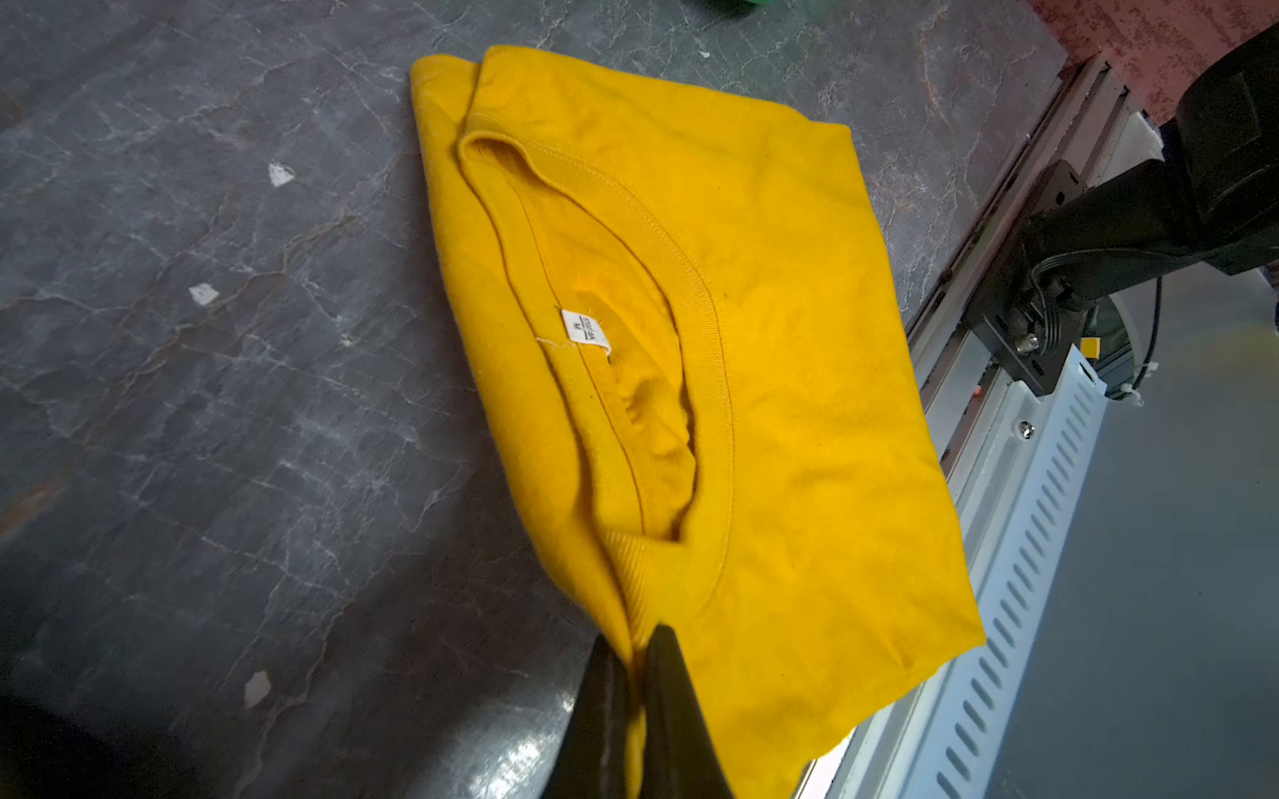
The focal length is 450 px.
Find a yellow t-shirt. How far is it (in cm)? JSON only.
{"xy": [721, 459], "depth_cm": 17.0}
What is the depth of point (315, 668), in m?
0.135
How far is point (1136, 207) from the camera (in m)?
0.240
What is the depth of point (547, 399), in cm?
13.3
